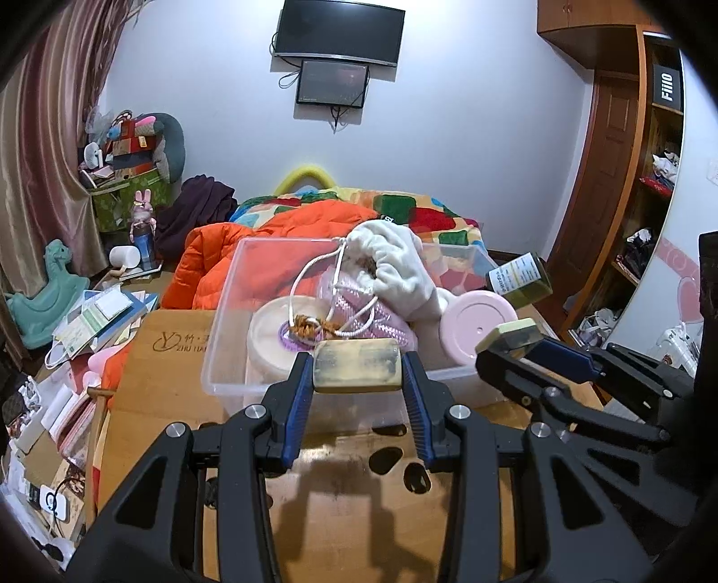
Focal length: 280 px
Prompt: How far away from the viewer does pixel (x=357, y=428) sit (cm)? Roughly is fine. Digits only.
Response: 18

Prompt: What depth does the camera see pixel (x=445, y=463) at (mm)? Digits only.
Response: 64

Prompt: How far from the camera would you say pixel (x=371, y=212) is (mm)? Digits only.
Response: 489

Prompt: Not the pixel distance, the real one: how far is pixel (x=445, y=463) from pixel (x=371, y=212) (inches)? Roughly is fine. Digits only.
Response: 18

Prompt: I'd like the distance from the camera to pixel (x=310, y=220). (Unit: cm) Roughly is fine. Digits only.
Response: 39

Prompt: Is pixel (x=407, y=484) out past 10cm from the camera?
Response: yes

